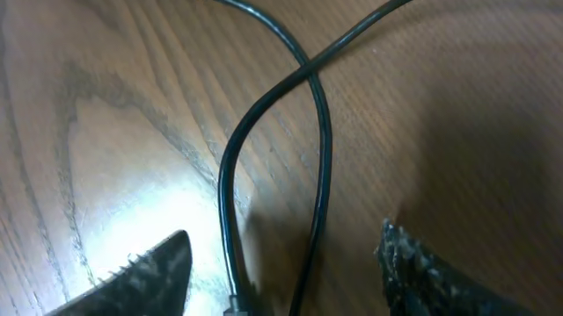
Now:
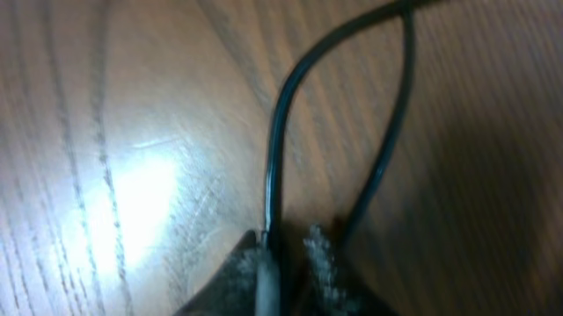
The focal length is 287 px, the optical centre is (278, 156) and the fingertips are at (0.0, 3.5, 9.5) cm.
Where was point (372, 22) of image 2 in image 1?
[285, 91]
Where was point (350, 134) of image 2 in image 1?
[290, 191]
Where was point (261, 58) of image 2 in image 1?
[200, 143]
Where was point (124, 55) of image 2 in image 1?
[85, 164]
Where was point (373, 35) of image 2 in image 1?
[289, 100]
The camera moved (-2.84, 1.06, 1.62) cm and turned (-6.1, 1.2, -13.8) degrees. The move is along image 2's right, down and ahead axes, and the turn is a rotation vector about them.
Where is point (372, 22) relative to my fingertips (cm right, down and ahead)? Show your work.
Match in image 1: (285, 91)
Lens distortion: small
Without the rotation = (285, 91) rotated by (6.1, -1.2, 13.8) degrees = (299, 61)
Parallax in x = 299 - 372 = -73 px
Pixels from centre = 299 - 278 = 21 px
Depth = (focal length × move right - pixels from centre × move ahead) / parallax = (287 × (-2.84) - 21 × 1.62) / (-73) = (-815.08 - 34.02) / (-73) = -849.1 / (-73) = 11.6 cm
Right of the camera = (x - centre x) × depth / focal length = (372 - 278) × 11.6 / 287 = 3.8 cm
Down from the camera = (y - centre y) × depth / focal length = (22 - 156) × 11.6 / 287 = -5.4 cm
From the fingertips = (right, down, depth) - fingertips = (3.8, -5.4, 11.6) - (0.0, 3.5, 9.5) = (3.8, -8.9, 2.1) cm
Between the fingers? no
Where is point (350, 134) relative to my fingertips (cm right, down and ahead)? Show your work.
Match in image 1: (290, 191)
Lens distortion: small
Without the rotation = (290, 191) rotated by (6.1, -1.2, 13.8) degrees = (279, 162)
Parallax in x = 279 - 350 = -71 px
Pixels from centre = 279 - 278 = 1 px
Depth = (focal length × move right - pixels from centre × move ahead) / parallax = (287 × (-2.84) - 1 × 1.62) / (-71) = (-815.08 - 1.62) / (-71) = -816.7 / (-71) = 11.5 cm
Right of the camera = (x - centre x) × depth / focal length = (350 - 278) × 11.5 / 287 = 2.9 cm
Down from the camera = (y - centre y) × depth / focal length = (134 - 156) × 11.5 / 287 = -0.9 cm
From the fingertips = (right, down, depth) - fingertips = (2.9, -0.9, 11.5) - (0.0, 3.5, 9.5) = (2.9, -4.4, 2.0) cm
Between the fingers? no
